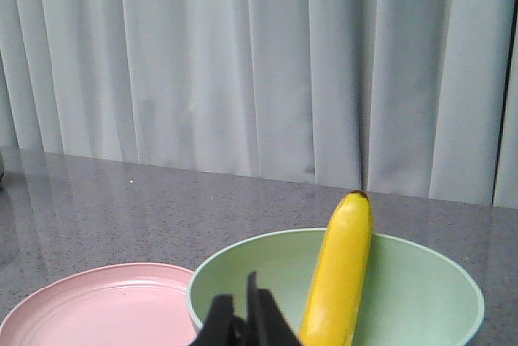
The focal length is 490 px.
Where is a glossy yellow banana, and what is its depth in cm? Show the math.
Location: (327, 329)
Edge pixels: (313, 274), (363, 284)
Apparent span = √((363 - 313)² + (284 - 274)²) = 51 px
Physical span ≈ 3.9 cm
Distance from the camera = focal length × physical span / apparent span = 490 × 3.9 / 51 = 37.5 cm
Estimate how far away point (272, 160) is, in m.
0.911
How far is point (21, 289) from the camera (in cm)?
56.7
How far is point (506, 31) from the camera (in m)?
0.663
